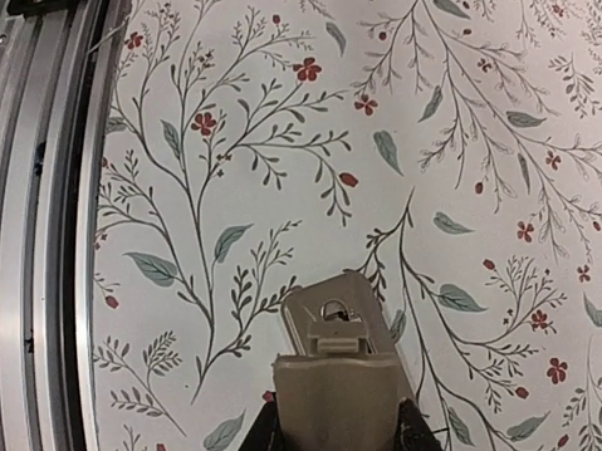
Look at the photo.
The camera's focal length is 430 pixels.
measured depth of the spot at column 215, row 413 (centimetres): 21.4
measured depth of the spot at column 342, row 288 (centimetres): 21.7
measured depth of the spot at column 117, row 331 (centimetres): 22.3
